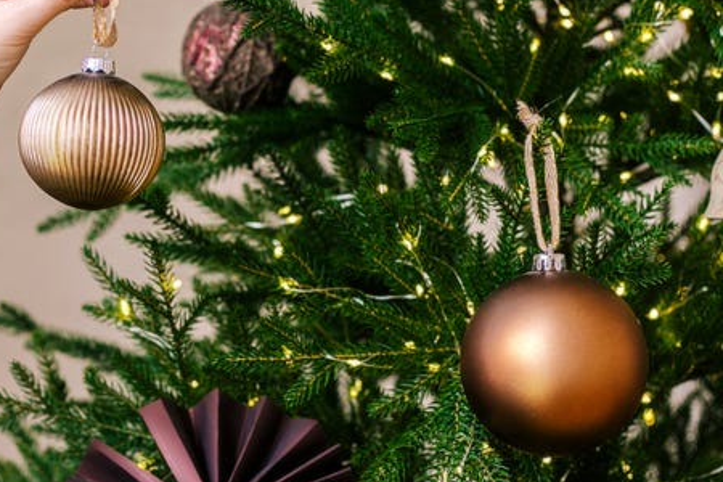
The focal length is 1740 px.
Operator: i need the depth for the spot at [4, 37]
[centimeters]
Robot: 100.7 cm
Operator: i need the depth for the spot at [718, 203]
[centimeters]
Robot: 99.9 cm
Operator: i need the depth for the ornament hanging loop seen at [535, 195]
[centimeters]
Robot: 89.7 cm
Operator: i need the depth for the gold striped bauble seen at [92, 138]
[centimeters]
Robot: 95.6 cm
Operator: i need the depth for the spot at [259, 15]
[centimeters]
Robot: 103.0 cm
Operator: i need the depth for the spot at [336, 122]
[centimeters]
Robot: 124.1 cm
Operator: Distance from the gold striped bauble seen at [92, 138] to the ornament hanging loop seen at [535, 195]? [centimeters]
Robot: 24.1 cm
